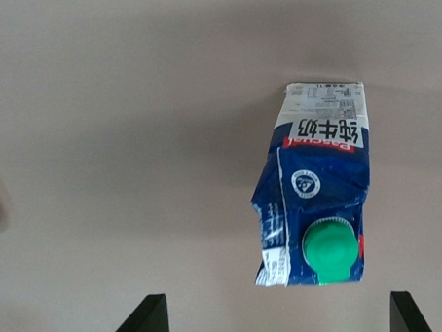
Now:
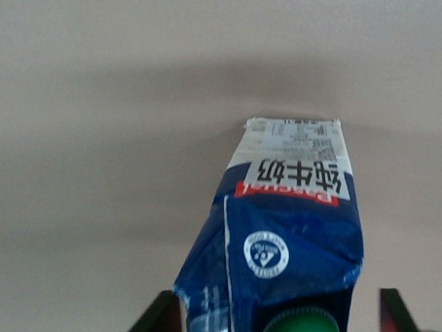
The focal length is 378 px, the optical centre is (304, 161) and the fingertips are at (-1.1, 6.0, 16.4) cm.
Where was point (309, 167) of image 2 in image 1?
[335, 125]
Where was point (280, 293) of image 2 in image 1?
[315, 207]
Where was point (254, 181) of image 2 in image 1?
[296, 136]
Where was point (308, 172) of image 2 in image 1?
[334, 128]
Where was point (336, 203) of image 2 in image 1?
[353, 150]
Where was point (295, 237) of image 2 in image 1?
[324, 173]
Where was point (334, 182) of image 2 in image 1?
[353, 135]
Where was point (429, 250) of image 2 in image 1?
out of view
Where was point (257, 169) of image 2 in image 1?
[297, 127]
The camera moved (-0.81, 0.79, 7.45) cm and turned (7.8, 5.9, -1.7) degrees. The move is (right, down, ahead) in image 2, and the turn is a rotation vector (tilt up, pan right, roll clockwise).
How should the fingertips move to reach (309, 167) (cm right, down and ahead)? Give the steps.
Match in image 1: (335, 125)
Lens distortion: small, but the shift is too small to rely on once the turn is undone
Depth ≈ 20.6 cm
Right of the camera = (x − centre x) × depth ÷ focal length = (309 − 304) × 20.6 ÷ 378 = 0.3 cm
Down from the camera = (y − centre y) × depth ÷ focal length = (167 − 161) × 20.6 ÷ 378 = 0.3 cm
Offset = (right, down, depth) − fingertips = (0.3, 0.3, 20.6) − (-1.1, 6.0, 16.4) = (1.4, -5.7, 4.2) cm
Would the fingertips close on that exact spot? no
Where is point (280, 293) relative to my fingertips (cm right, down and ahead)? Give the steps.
Match in image 1: (315, 207)
Lens distortion: small
Corrected for the turn = (315, 207) rotated by (-7.8, -5.9, 1.7) degrees = (274, 260)
Disparity in y = 260 − 293 = -33 px
Pixels from centre = 260 − 161 = 99 px
Depth = (focal length × move down − pixels from centre × move ahead) ÷ disparity = (378 × 0.79 − 99 × 7.45) ÷ (-33) = (298.62 − 737.55) ÷ (-33) = -438.93 ÷ (-33) = 13.3 cm
Right of the camera = (x − centre x) × depth ÷ focal length = (280 − 304) × 13.3 ÷ 378 = -0.8 cm
Down from the camera = (y − centre y) × depth ÷ focal length = (293 − 161) × 13.3 ÷ 378 = 4.6 cm
Offset = (right, down, depth) − fingertips = (-0.8, 4.6, 13.3) − (-1.1, 6.0, 16.4) = (0.3, -1.4, -3.1) cm
Would the fingertips close on that exact spot? maybe
